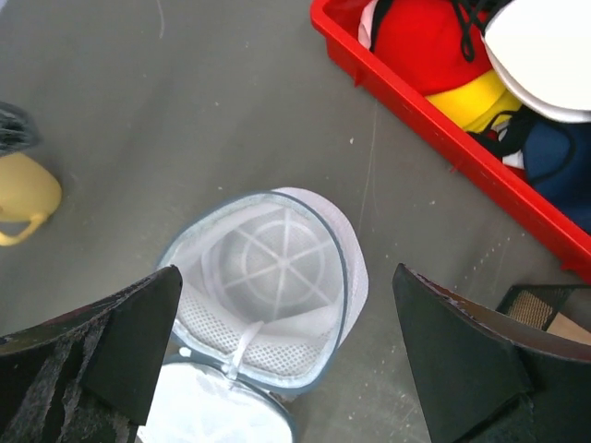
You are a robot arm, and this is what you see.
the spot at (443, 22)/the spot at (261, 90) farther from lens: the spot at (261, 90)
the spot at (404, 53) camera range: 363 mm
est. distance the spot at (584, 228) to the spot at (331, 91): 291 mm
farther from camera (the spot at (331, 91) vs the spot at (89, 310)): the spot at (331, 91)
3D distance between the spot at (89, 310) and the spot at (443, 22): 380 mm
